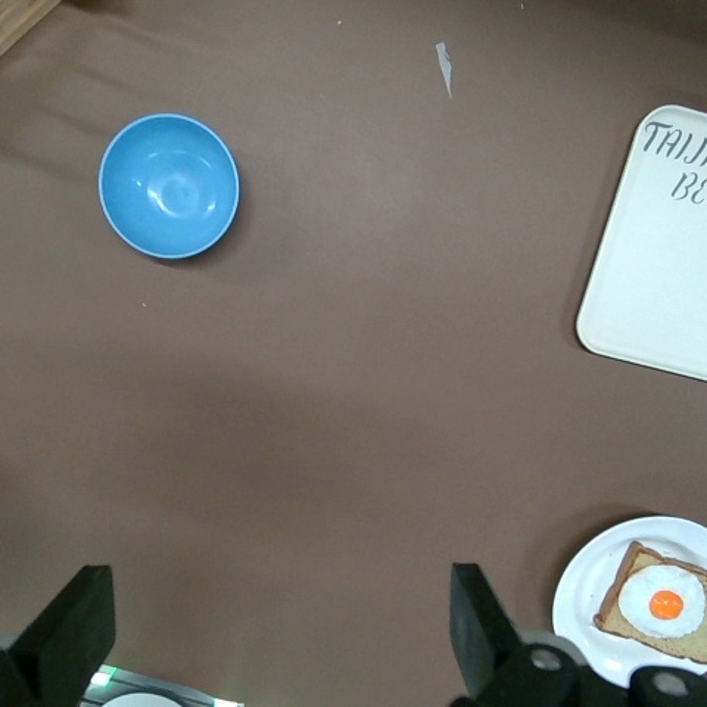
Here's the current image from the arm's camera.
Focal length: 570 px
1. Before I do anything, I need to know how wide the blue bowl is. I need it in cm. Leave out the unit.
13.3
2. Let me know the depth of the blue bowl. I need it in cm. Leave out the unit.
57.8
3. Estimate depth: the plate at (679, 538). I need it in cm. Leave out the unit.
64.1
